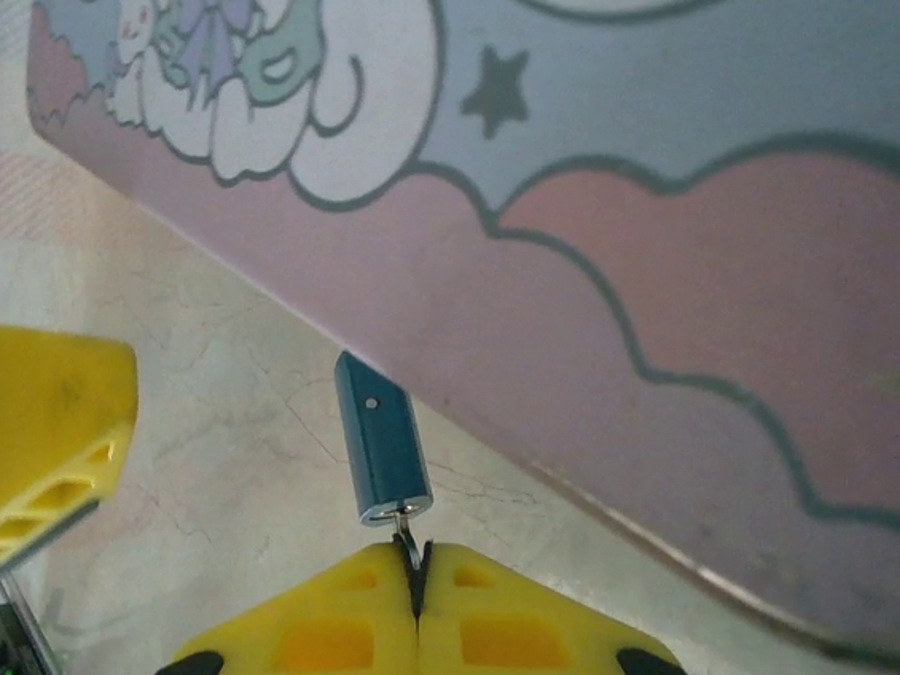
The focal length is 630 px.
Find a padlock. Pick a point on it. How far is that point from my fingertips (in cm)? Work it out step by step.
Where the fingertips would meet: at (416, 581), depth ~ 9.3 cm
Padlock: at (379, 448), depth ~ 10.2 cm
Ahead = object depth - fingertip depth = 10.2 - 9.3 = 0.9 cm
Right of the fingertips ~ -0.6 cm
Down from the fingertips ~ -1.8 cm
Straight-line distance = sqrt(ahead**2 + right**2 + down**2) = sqrt(0.9**2 + (-0.6)**2 + (-1.8)**2) = 2.1 cm
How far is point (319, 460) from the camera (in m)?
0.184
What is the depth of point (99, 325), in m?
0.328
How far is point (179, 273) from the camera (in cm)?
25.6
